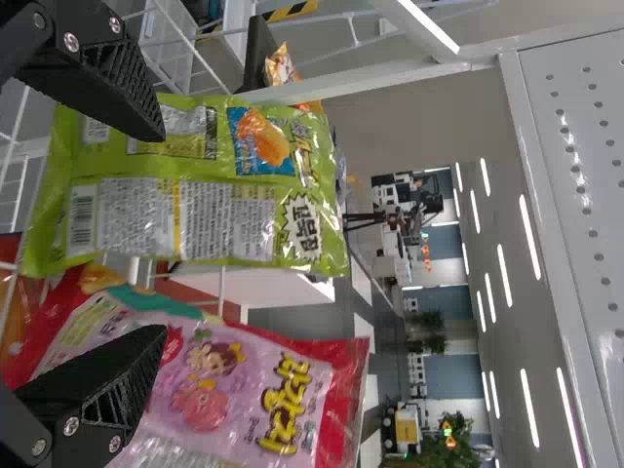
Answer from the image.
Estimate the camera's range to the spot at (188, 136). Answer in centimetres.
29.1cm.
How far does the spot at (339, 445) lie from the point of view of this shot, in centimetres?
24.6cm.
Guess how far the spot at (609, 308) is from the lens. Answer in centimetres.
23.5cm.
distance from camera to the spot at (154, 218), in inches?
10.8in.
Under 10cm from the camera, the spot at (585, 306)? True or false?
False.
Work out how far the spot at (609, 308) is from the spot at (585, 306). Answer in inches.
0.5in.
